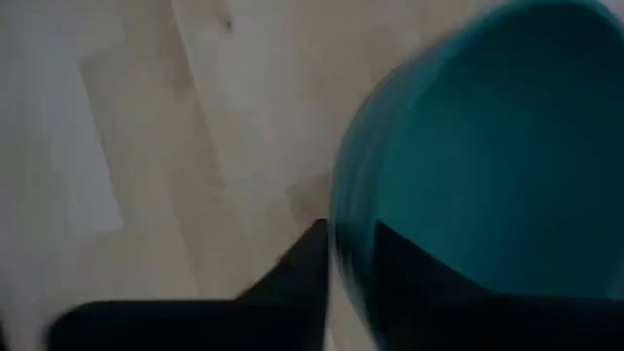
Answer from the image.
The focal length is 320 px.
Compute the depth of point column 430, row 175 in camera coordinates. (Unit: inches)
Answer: 5.9
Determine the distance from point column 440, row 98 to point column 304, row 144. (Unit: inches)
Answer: 4.4
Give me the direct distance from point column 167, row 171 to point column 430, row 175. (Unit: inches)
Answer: 7.5
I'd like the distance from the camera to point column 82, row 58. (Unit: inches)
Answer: 9.7
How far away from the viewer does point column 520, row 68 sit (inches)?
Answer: 5.3
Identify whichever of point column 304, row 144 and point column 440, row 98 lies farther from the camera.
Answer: point column 304, row 144
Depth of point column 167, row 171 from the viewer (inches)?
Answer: 9.5
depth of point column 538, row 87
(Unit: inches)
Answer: 5.5
